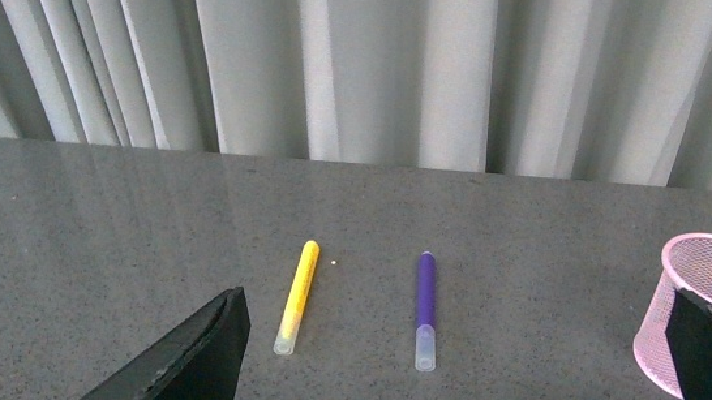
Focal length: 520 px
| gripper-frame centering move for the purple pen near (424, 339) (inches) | 0.3 right, 9.3 down |
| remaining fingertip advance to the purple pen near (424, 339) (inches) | 9.0 |
